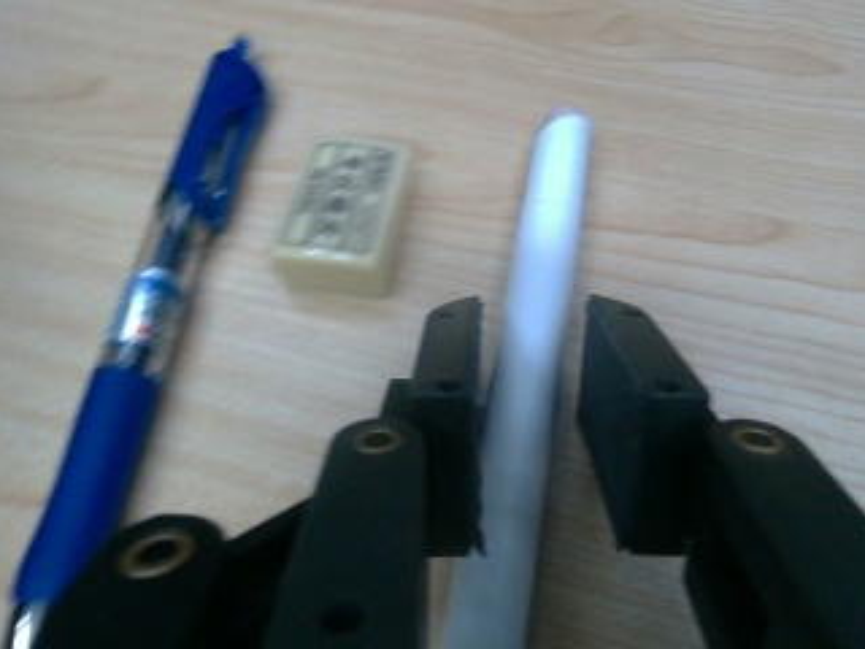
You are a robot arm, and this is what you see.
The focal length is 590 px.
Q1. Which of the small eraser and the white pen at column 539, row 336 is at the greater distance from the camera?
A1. That would be the small eraser.

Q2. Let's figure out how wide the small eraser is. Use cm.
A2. Roughly 2 centimetres.

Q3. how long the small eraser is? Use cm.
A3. I'd guess 3 centimetres.

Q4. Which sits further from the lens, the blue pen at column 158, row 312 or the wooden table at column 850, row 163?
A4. The wooden table.

